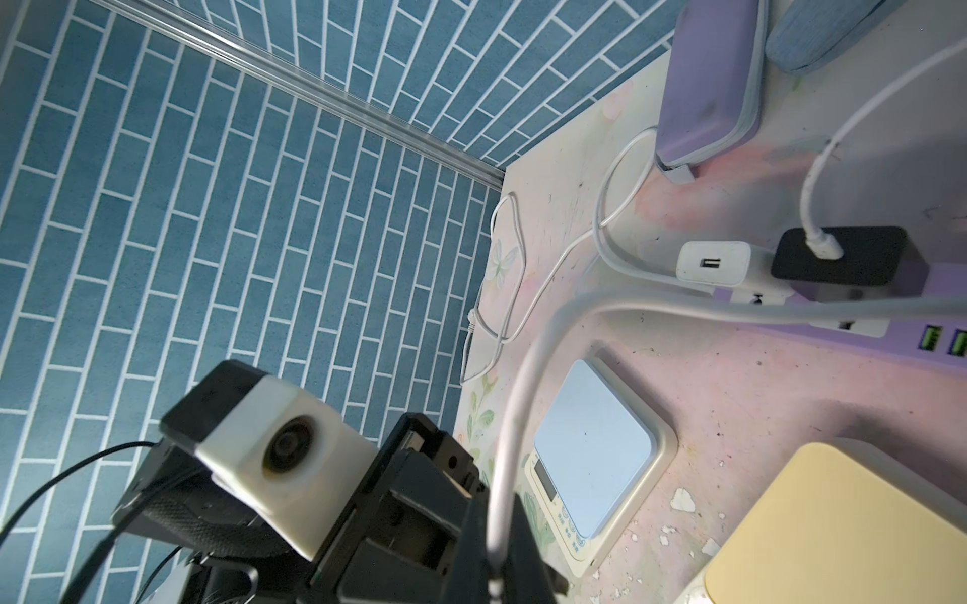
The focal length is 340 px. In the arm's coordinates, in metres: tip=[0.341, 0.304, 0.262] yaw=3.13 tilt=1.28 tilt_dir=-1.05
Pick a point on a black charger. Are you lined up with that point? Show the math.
Black charger: at (881, 267)
Spot straight below the gripper: (825, 514)
Gap right in the picture ≈ 0.073 m
Gap up in the picture ≈ 0.096 m
Picture right, in the arm's axes = (cos(yaw), sin(yaw)) = (cos(3.13), sin(3.13)) = (-1.000, 0.012)
Picture up, in the arm's axes = (-sin(yaw), cos(yaw)) = (-0.012, -1.000)
Move = gap right × picture right + gap up × picture up = 0.073 × (-1.000, 0.012) + 0.096 × (-0.012, -1.000) = (-0.074, -0.095) m
Goal = tip + move = (0.341, 0.304) + (-0.074, -0.095) = (0.267, 0.209) m
Length of the move = √((-0.074)² + (-0.095)²) = 0.120 m
Lined up (within 0.02 m)? 0.120 ≥ 0.02, so no
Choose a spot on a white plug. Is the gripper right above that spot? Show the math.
White plug: at (730, 265)
Spot straight below the gripper: (825, 514)
Gap right in the picture ≈ 0.021 m (measured in the arm's xy plane; from this camera angle, the point appears left of the landing spot)
Gap up in the picture ≈ 0.124 m
Picture right, in the arm's axes = (cos(yaw), sin(yaw)) = (cos(3.13), sin(3.13)) = (-1.000, 0.012)
Picture up, in the arm's axes = (-sin(yaw), cos(yaw)) = (-0.012, -1.000)
Move = gap right × picture right + gap up × picture up = 0.021 × (-1.000, 0.012) + 0.124 × (-0.012, -1.000) = (-0.022, -0.124) m
Goal = tip + move = (0.341, 0.304) + (-0.022, -0.124) = (0.319, 0.180) m
Length of the move = √((-0.022)² + (-0.124)²) = 0.126 m
Lined up (within 0.02 m)? 0.126 ≥ 0.02, so no
